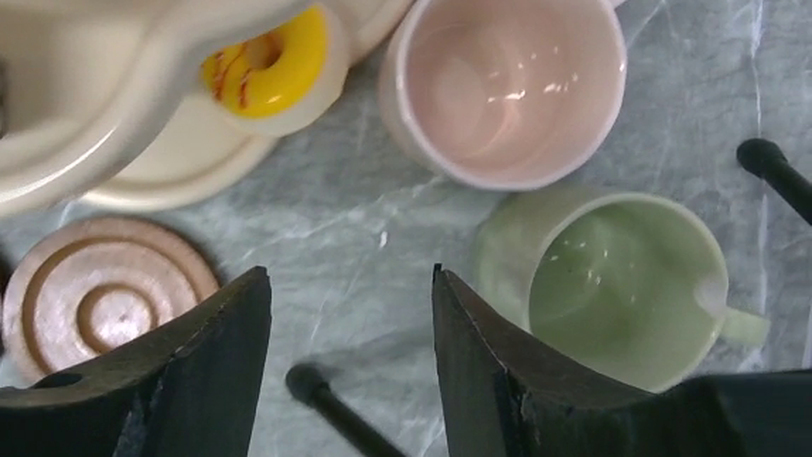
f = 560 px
Measuring in pixels up from the bottom edge of the photo, is the pink mug at <508, 67> at a lesser height than the light green mug at <621, 286>?

No

Trimming one side off the image so that the light green mug at <621, 286> stays in, which side goes, the right or left?

Left

